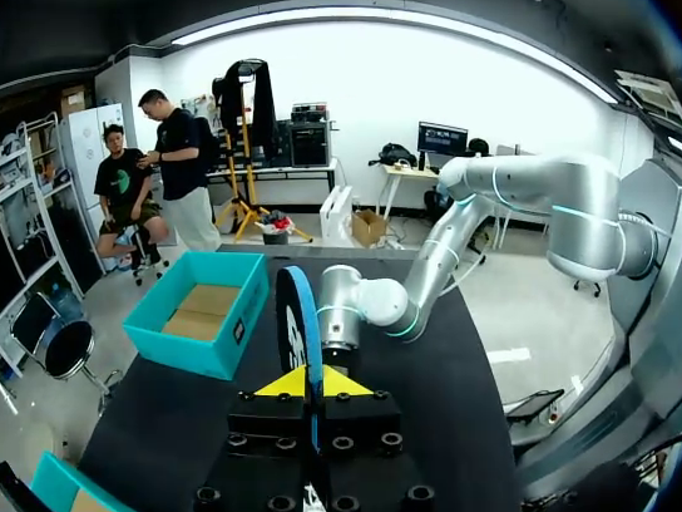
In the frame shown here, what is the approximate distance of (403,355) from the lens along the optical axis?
0.634 metres

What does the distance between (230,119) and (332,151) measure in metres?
1.272

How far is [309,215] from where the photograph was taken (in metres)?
3.390

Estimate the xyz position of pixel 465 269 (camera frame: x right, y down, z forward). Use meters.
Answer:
(1.195, 0.115, 2.333)

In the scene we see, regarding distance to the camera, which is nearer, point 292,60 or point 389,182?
point 292,60

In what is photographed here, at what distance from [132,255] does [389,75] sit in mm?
3293

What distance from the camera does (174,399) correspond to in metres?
0.470

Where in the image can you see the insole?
(295, 323)

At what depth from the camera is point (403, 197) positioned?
324.4 cm

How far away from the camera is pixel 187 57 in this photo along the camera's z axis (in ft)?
7.359

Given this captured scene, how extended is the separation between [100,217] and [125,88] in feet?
5.377

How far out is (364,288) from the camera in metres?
0.568

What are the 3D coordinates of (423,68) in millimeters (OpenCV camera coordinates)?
(967, -2080, 2310)

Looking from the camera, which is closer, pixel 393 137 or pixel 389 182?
pixel 393 137

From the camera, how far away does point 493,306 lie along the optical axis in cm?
190.6

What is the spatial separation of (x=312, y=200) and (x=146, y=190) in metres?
2.002

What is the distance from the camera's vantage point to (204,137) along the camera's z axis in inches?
60.75

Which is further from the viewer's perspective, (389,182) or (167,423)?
(389,182)
